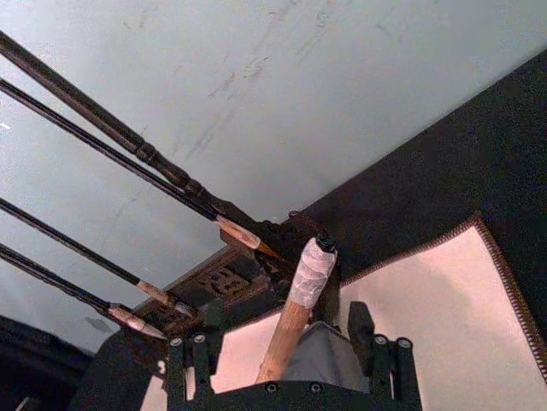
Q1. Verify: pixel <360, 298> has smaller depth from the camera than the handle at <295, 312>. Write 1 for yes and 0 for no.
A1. 0

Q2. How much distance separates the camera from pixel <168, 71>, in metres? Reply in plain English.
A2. From where the picture was taken, pixel <168, 71> is about 0.359 metres away.

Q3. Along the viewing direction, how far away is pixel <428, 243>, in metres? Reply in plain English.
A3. Along the camera's viewing axis, pixel <428, 243> is 0.260 metres out.

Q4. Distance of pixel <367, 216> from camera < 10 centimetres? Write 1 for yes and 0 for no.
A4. 0

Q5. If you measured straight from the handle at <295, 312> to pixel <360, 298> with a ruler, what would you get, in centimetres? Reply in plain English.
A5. The estimated distance from pixel <360, 298> to the handle at <295, 312> is 13.8 centimetres.

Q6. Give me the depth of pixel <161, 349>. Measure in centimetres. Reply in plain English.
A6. The range from the camera to pixel <161, 349> is 42.7 centimetres.

